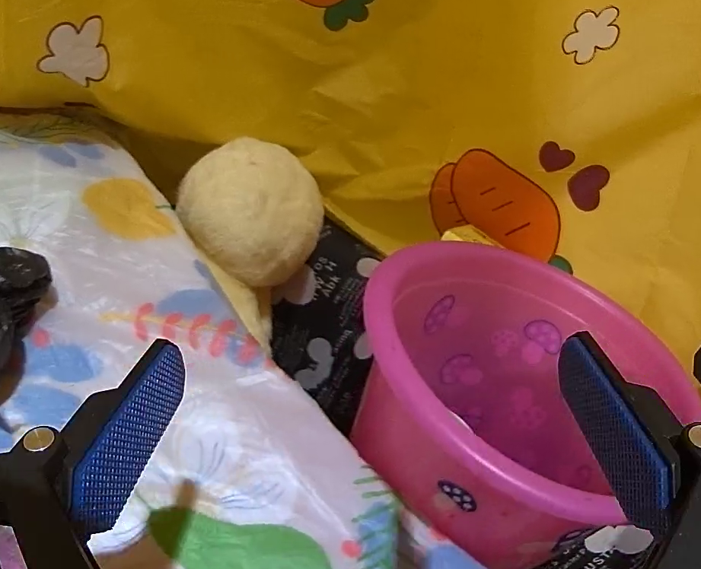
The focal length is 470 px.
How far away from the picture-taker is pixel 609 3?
0.337 meters

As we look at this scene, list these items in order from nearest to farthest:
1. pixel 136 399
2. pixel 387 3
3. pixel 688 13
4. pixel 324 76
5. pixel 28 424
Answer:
pixel 136 399 → pixel 28 424 → pixel 688 13 → pixel 387 3 → pixel 324 76

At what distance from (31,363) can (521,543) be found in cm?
27.6

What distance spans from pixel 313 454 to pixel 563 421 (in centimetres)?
23.6

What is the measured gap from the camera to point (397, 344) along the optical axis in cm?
21.9

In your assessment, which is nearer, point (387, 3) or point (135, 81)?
point (135, 81)

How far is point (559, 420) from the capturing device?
36.4 centimetres

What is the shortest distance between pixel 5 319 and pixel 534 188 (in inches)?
18.41

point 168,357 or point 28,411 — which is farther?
point 28,411

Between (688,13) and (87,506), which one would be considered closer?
(87,506)

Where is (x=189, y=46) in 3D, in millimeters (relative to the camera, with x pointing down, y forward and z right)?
(-220, 379, -156)

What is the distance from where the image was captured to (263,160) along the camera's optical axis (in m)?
0.408

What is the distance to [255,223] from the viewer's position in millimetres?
392

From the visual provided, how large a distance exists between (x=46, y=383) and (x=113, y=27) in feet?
0.901

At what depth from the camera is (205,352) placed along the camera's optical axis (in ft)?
0.877

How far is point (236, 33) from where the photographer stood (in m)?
0.417

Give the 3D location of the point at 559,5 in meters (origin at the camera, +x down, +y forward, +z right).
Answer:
(-0.280, 0.376, 0.216)

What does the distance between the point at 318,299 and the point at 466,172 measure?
21.8cm

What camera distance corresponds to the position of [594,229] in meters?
0.432

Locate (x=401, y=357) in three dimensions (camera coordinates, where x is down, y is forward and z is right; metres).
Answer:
(0.034, 0.212, 0.023)

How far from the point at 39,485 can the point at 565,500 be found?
178 mm

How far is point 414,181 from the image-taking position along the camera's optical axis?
532 mm

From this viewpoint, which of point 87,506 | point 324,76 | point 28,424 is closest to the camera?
point 87,506
